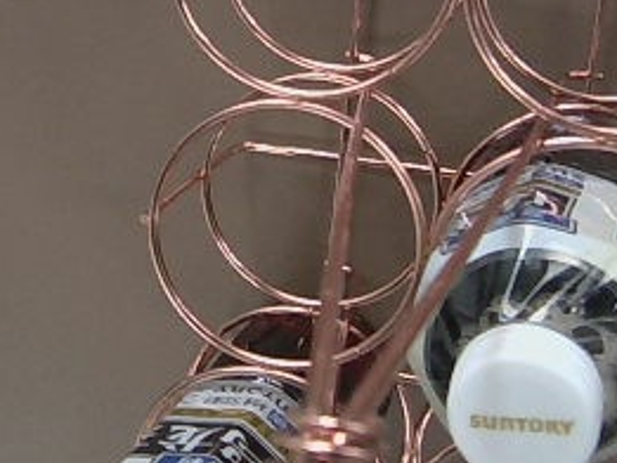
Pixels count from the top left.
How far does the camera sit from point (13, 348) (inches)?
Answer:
19.4 inches.
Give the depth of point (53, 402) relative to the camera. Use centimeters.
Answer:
49.7 centimeters.
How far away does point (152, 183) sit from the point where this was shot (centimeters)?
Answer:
46.3 centimeters.
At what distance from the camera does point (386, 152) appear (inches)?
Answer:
17.4 inches.
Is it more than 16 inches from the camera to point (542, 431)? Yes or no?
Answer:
No.
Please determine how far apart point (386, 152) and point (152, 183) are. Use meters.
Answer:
0.100 meters.
